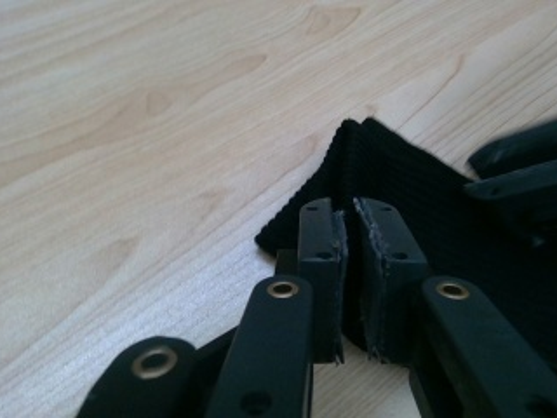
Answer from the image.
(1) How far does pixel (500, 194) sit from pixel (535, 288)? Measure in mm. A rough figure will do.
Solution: about 33mm
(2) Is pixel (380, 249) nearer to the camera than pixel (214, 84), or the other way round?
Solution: pixel (380, 249)
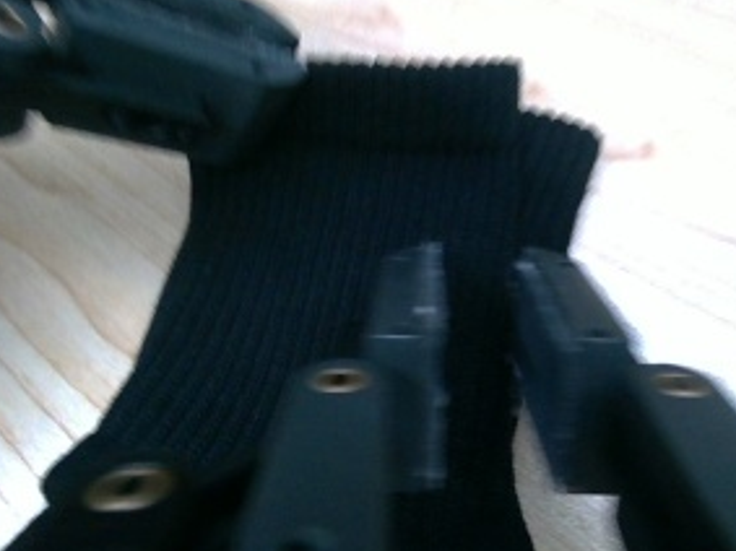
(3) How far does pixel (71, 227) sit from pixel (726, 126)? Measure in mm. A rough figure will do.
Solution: about 167mm
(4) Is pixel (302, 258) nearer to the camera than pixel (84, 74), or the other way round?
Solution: pixel (84, 74)
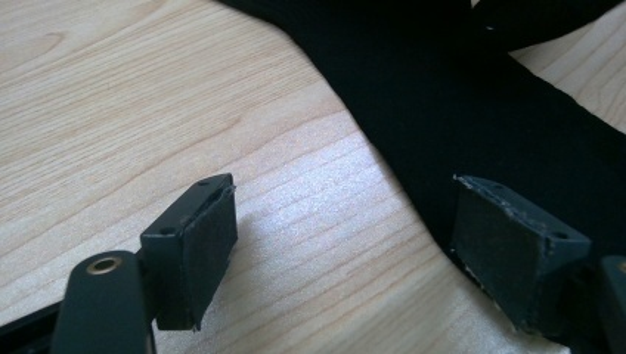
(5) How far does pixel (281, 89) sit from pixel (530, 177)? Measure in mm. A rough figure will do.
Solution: about 98mm
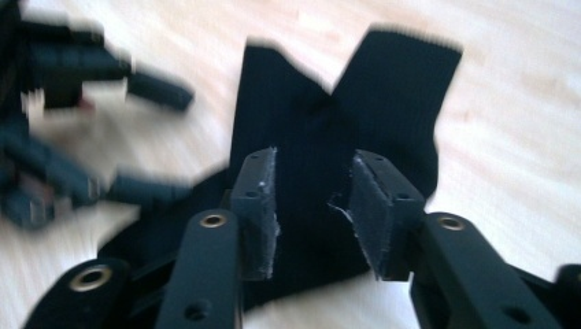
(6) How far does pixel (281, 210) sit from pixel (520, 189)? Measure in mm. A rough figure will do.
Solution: about 139mm
